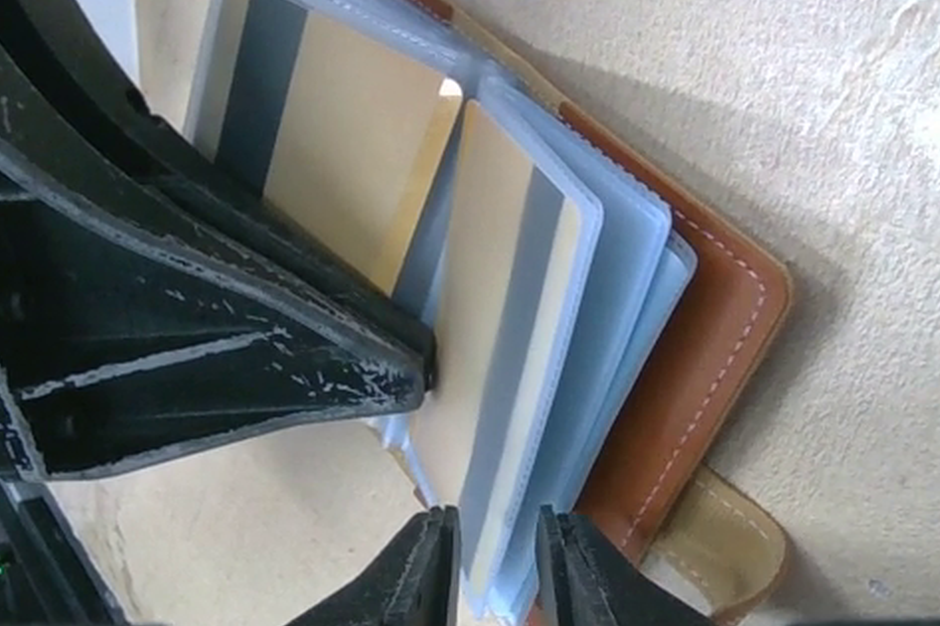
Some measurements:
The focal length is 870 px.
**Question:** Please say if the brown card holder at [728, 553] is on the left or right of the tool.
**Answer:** Right

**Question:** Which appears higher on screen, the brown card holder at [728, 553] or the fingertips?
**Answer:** The fingertips

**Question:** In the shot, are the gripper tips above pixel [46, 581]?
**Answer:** Yes

